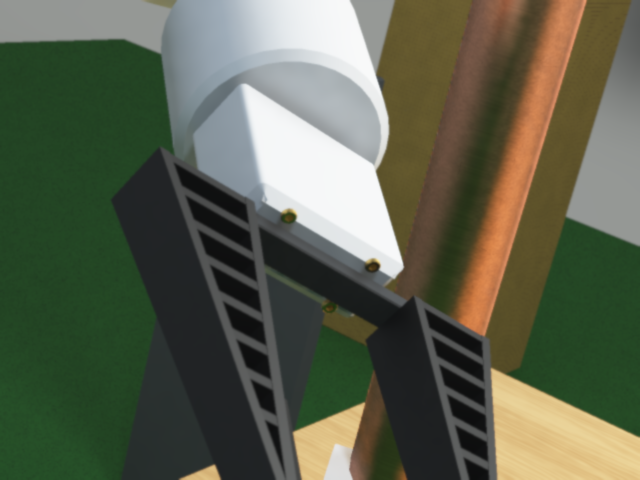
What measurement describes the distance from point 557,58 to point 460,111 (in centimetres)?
4.7

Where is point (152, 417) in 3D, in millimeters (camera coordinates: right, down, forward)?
(-318, 337, 2815)

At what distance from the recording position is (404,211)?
149.36 inches

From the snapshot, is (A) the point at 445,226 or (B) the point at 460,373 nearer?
(B) the point at 460,373

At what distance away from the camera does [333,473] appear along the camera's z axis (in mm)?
742

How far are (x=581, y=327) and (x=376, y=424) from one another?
3.84 metres

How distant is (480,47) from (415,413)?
242 millimetres

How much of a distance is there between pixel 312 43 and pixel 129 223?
10.6 cm

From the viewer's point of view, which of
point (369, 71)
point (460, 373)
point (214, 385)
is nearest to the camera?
point (214, 385)

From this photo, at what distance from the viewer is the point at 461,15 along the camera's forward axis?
11.909ft

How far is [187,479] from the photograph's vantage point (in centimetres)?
111.8

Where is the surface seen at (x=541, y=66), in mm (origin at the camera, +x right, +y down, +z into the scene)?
(93, -73, 625)

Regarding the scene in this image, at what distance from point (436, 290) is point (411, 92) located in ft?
10.14

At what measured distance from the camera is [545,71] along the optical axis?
0.63 metres

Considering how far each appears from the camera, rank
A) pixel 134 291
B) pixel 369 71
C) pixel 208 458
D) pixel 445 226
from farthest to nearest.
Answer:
pixel 134 291, pixel 208 458, pixel 445 226, pixel 369 71

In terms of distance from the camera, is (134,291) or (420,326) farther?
(134,291)

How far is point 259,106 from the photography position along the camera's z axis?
1.529 ft

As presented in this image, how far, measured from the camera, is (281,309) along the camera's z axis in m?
2.61

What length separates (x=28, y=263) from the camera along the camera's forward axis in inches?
153.66

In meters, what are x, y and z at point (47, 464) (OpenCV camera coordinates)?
(-0.537, 0.442, 2.925)

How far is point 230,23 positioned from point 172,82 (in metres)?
0.03

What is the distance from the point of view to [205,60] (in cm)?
48.3

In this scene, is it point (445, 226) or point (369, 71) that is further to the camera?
point (445, 226)
